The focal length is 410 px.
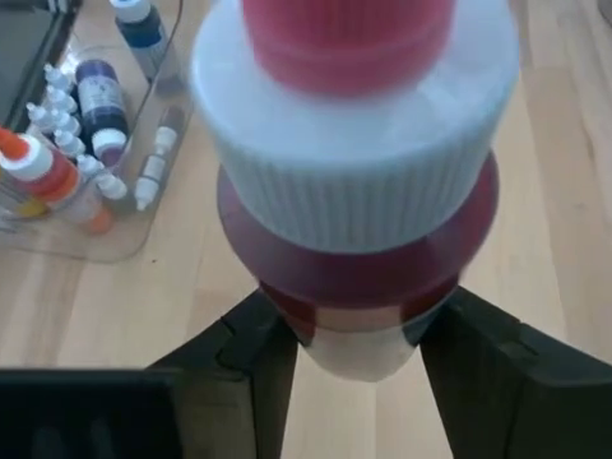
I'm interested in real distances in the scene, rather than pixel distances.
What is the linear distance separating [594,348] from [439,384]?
27.3cm

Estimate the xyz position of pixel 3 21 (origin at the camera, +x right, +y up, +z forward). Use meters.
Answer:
(-0.333, 0.230, 0.458)

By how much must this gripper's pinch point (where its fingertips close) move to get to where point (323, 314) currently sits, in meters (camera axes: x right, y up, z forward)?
(-0.010, 0.006, -0.052)

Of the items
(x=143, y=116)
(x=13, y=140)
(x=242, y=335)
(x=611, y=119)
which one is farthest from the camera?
(x=611, y=119)

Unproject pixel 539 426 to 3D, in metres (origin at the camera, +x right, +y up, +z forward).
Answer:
(0.032, -0.027, 0.056)

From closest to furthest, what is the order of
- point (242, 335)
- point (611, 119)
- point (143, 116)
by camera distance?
1. point (242, 335)
2. point (143, 116)
3. point (611, 119)

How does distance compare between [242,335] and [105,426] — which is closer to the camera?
[105,426]

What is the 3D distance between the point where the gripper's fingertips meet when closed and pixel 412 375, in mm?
211

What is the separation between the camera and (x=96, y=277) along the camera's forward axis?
33.3 centimetres

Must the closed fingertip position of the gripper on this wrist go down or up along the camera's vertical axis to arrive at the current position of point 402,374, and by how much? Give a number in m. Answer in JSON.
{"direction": "down", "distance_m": 0.084}

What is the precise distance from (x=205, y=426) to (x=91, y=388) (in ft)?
0.05

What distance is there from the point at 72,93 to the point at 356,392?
350mm

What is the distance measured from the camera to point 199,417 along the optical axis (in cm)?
4.4

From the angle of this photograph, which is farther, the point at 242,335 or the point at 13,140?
the point at 13,140

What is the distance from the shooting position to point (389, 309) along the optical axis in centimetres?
5.5

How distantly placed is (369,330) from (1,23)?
1.884 feet

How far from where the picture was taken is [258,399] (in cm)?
6.7

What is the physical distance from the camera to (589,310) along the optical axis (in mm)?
304

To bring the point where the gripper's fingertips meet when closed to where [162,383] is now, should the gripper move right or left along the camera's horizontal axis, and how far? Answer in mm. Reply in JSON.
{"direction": "left", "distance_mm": 25}

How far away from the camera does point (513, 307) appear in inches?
12.10

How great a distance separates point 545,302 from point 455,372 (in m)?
0.27

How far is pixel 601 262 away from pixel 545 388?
33.0 centimetres

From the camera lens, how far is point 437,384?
0.307 feet

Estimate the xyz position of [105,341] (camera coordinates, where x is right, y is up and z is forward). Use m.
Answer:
(-0.150, -0.083, 0.312)

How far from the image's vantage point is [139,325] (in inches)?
12.42

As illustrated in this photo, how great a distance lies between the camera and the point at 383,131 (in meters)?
0.04

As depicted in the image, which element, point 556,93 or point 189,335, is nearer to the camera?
point 189,335
